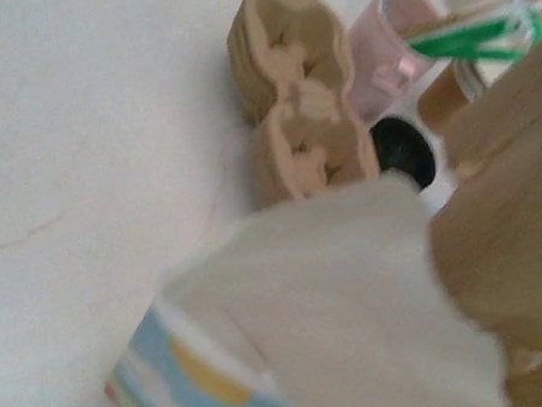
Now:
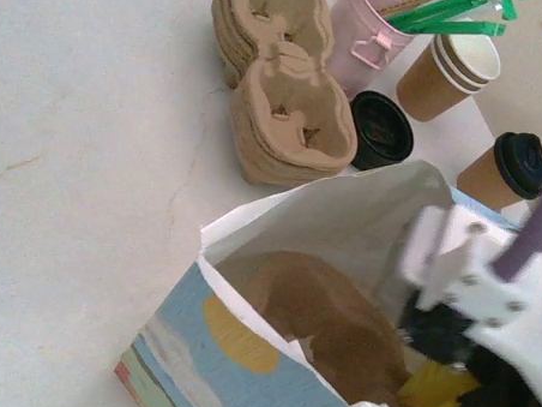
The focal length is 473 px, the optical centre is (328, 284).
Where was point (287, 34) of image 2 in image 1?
[306, 65]
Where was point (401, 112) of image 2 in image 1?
[423, 137]
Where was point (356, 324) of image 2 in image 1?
moved
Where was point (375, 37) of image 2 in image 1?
[397, 64]
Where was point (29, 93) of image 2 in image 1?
[46, 149]
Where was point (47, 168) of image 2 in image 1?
[67, 229]
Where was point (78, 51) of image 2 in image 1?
[93, 98]
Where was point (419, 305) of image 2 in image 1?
moved
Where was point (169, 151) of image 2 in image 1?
[188, 197]
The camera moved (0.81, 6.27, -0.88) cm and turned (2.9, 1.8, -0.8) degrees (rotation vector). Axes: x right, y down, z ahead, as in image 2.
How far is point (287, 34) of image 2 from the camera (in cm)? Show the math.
Match in image 1: (306, 65)
Lens distortion: small
With the camera's turn undone = (306, 65) rotated by (-2.9, -1.8, 0.8) degrees = (295, 93)
Parallax in y = 93 - 34 = 59 px
Pixels from centre = 93 - 284 = -191 px
Depth = (focal length × move down - pixels from centre × move ahead) / parallax = (473 × 6.27 - (-191) × (-0.88)) / 59 = (2965.71 - 168.08) / 59 = 2797.63 / 59 = 47.4 cm
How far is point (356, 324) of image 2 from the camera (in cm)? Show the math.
Match in image 1: it moved, so can't triangulate
Depth by eye ≈ 26.0 cm
